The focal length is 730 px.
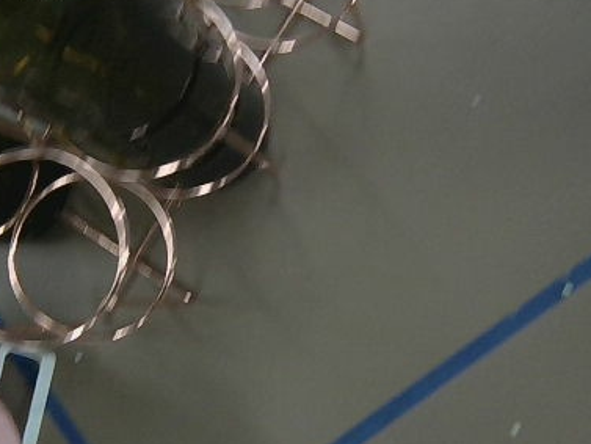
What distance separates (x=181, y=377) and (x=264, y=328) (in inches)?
2.13

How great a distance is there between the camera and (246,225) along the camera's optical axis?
0.401 metres

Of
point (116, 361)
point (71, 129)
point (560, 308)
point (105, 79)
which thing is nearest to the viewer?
point (105, 79)

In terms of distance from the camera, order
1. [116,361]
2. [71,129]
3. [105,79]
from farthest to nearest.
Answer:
[116,361] → [71,129] → [105,79]

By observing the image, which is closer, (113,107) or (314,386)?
(113,107)

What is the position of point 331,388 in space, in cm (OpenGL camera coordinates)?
(1.9, -8.8, -38.5)

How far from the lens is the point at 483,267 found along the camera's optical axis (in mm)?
379

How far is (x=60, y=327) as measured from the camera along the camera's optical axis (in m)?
0.411

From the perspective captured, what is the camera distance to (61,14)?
0.210 metres

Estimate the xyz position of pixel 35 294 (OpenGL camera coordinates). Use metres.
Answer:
(-0.152, -0.042, -0.416)

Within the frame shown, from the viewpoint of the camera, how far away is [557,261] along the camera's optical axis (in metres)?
0.374

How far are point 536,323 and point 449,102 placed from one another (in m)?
0.122

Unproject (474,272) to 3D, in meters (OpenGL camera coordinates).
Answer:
(0.091, -0.026, -0.380)

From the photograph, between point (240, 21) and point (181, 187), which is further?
point (240, 21)

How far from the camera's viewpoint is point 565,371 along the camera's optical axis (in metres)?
0.368

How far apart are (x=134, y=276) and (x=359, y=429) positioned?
0.487 feet

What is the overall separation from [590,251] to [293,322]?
0.154 metres

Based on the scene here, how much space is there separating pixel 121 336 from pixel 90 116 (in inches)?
7.15

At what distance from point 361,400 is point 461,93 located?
16.9 cm

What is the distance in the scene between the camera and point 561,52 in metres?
0.384

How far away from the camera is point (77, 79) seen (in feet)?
0.766

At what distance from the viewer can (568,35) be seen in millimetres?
385

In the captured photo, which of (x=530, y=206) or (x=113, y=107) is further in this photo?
(x=530, y=206)
